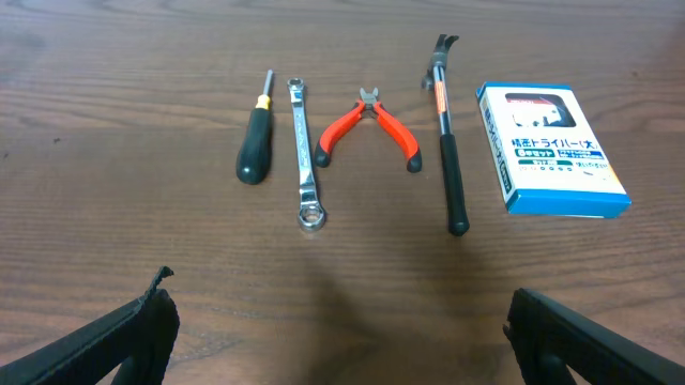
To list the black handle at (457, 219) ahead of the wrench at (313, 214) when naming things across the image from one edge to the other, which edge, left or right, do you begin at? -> right
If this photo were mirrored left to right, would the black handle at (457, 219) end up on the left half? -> yes
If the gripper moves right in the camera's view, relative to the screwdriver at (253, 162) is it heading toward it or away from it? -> away from it
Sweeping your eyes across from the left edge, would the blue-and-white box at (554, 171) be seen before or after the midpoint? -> after
